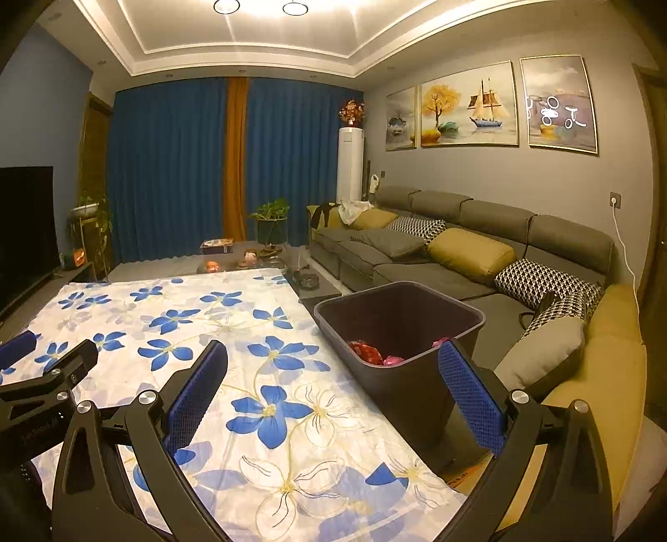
Q1. Checking: how far is pixel 456,183 from my camera right now? Reply in plain English.
A1. Maybe 2.08m.

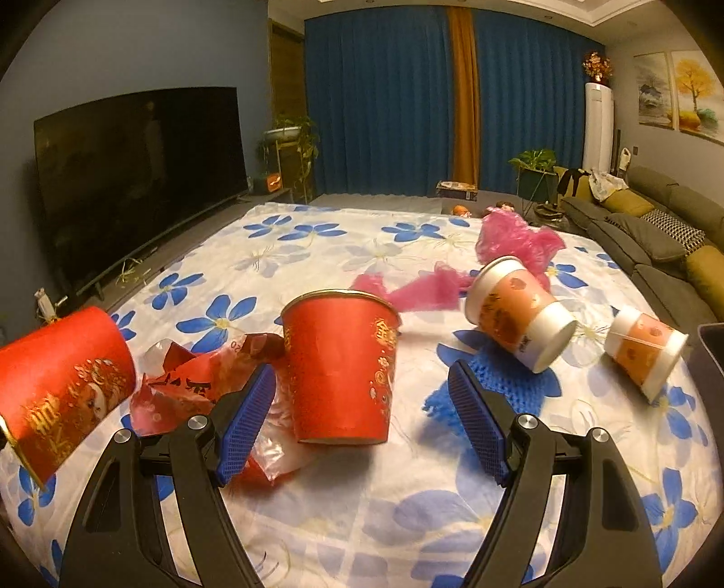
Q2. Checking: how far is pixel 563,297 from my camera right now? Reply in plain English.
A2. Maybe 0.27m.

